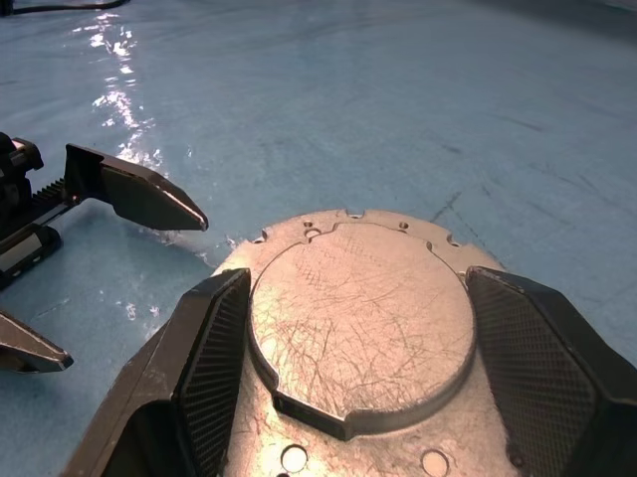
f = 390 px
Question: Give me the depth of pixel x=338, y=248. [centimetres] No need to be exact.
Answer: 11 centimetres

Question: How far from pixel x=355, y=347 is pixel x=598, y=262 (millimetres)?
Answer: 139 millimetres

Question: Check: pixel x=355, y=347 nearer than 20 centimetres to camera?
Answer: yes

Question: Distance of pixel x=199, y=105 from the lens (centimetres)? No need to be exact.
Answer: 30 centimetres

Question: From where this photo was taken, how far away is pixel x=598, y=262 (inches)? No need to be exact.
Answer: 7 inches

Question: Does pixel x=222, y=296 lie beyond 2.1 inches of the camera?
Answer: yes

